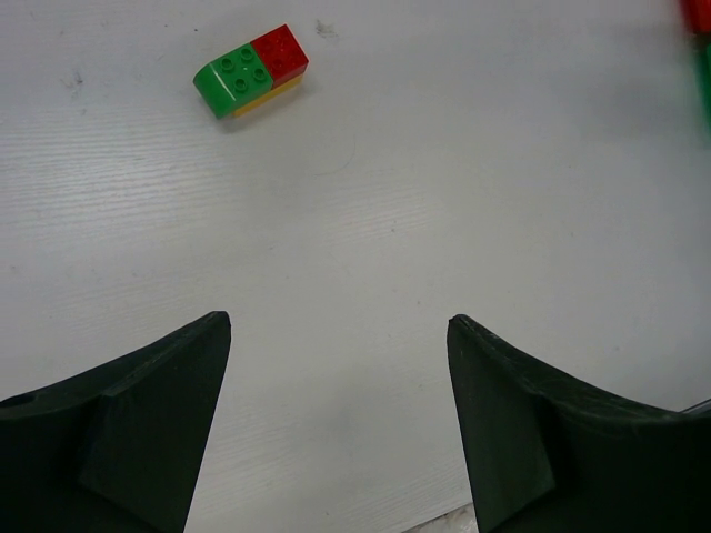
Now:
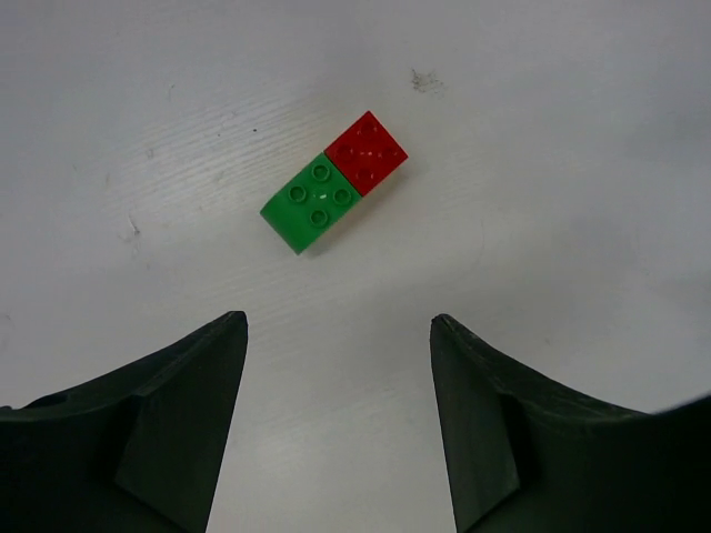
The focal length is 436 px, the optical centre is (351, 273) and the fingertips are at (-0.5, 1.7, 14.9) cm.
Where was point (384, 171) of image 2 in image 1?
[291, 66]
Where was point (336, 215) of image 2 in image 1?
[253, 88]
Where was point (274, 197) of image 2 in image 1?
[209, 63]
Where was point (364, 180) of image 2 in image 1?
[276, 67]
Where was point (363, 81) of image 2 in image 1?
[282, 18]
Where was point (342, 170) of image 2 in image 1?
[261, 57]
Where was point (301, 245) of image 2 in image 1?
[222, 110]
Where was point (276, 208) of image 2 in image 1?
[208, 72]
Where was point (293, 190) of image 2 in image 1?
[224, 61]
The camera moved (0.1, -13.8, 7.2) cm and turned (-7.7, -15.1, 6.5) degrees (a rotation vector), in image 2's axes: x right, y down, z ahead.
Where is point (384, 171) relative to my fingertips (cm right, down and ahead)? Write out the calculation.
Same point in image 1: (291, 66)
Lens distortion: small
With the camera's turn undone = (291, 66) rotated by (7.7, 15.1, -6.5) degrees = (378, -7)
Shift in y = -7 - 171 = -178 px
Pixels from centre = -7 - 273 = -280 px
Depth = (focal length · move down - pixels from centre · move ahead) / shift = (436 · (-13.8) - (-280) · 7.2) / (-178) = (-6016.8 - (-2016)) / (-178) = -4000.8 / (-178) = 22.5 cm
Right of the camera = (x - centre x) · depth / focal length = (384 - 351) · 22.5 / 436 = 1.7 cm
Down from the camera = (y - centre y) · depth / focal length = (171 - 273) · 22.5 / 436 = -5.3 cm
Offset = (right, down, depth) - fingertips = (1.7, -5.3, 22.5) - (-0.5, 1.7, 14.9) = (2.2, -7.0, 7.6) cm
Is that point where the fingertips would close? no
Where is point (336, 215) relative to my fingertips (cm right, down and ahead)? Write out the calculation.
Same point in image 1: (253, 88)
Lens distortion: small
With the camera's turn undone = (253, 88) rotated by (7.7, 15.1, -6.5) degrees = (343, 28)
Shift in y = 28 - 215 = -187 px
Pixels from centre = 28 - 273 = -245 px
Depth = (focal length · move down - pixels from centre · move ahead) / shift = (436 · (-13.8) - (-245) · 7.2) / (-187) = (-6016.8 - (-1764)) / (-187) = -4252.8 / (-187) = 22.7 cm
Right of the camera = (x - centre x) · depth / focal length = (336 - 351) · 22.7 / 436 = -0.8 cm
Down from the camera = (y - centre y) · depth / focal length = (215 - 273) · 22.7 / 436 = -3.0 cm
Offset = (right, down, depth) - fingertips = (-0.8, -3.0, 22.7) - (-0.5, 1.7, 14.9) = (-0.3, -4.7, 7.8) cm
Is that point where the fingertips would close? no
